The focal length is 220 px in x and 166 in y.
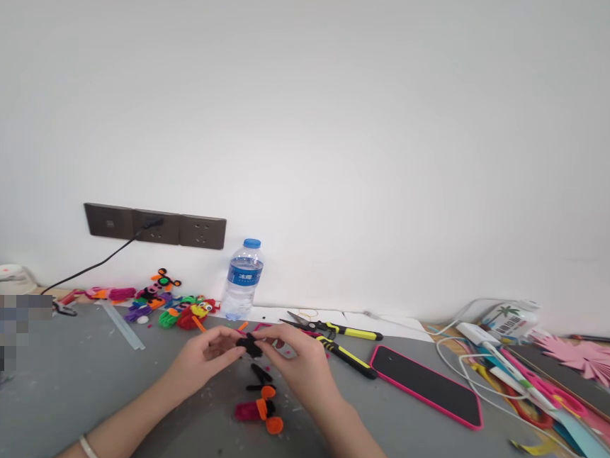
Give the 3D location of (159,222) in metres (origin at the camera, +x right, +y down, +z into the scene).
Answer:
(-0.266, -0.015, 0.358)

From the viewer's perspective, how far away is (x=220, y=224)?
38.5 cm

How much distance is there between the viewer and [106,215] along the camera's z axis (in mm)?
333

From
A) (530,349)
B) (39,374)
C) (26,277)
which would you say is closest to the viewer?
(39,374)

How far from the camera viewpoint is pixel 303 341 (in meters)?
0.267

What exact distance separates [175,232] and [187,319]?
0.708 feet

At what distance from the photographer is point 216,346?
303 millimetres

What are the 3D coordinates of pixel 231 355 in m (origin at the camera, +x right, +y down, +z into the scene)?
(-0.097, 0.223, 0.265)

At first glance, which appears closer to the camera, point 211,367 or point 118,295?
point 211,367

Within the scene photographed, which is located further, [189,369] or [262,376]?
[262,376]

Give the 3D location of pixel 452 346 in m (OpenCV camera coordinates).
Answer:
(0.301, 0.334, 0.526)

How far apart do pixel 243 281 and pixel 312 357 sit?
18.9 cm

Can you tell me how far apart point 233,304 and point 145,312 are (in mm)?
170

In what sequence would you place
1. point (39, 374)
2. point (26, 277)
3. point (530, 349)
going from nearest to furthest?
point (39, 374) < point (26, 277) < point (530, 349)

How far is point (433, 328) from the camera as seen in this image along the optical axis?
57.4 centimetres

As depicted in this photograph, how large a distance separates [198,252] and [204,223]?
88mm

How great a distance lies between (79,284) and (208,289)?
0.308 m

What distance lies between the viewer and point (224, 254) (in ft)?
1.395

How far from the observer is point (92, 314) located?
0.340 meters

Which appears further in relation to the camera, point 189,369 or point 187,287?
point 187,287

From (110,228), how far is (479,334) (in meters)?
0.827

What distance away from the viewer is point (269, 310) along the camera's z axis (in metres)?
0.475

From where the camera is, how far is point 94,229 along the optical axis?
340 millimetres
